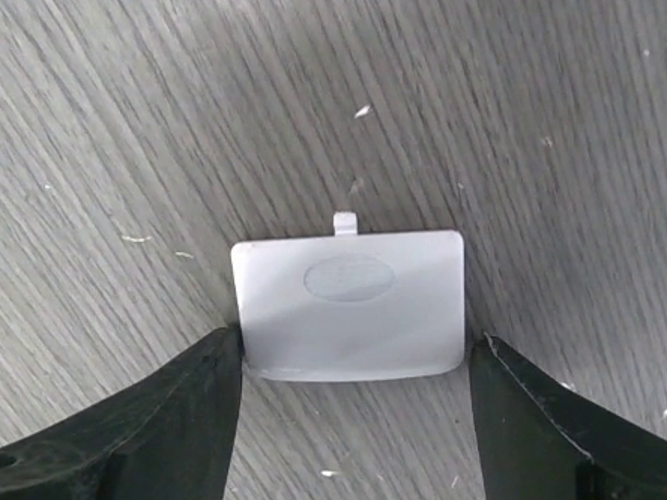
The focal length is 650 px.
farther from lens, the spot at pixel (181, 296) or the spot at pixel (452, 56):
spot at pixel (181, 296)
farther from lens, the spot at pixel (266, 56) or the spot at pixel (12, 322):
spot at pixel (12, 322)
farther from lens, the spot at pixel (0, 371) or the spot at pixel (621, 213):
spot at pixel (0, 371)
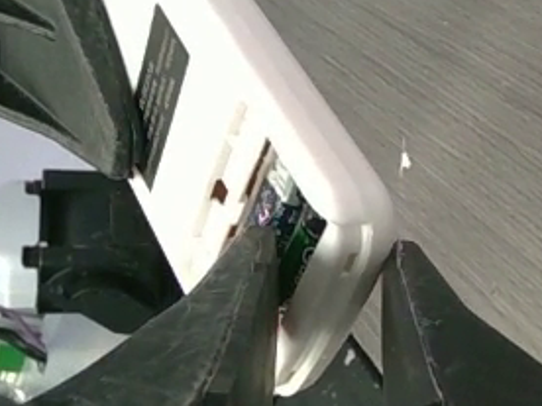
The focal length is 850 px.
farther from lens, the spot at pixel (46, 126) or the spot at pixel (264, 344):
spot at pixel (46, 126)
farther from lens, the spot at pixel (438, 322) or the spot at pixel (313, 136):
spot at pixel (313, 136)
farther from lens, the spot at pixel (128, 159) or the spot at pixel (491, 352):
spot at pixel (128, 159)
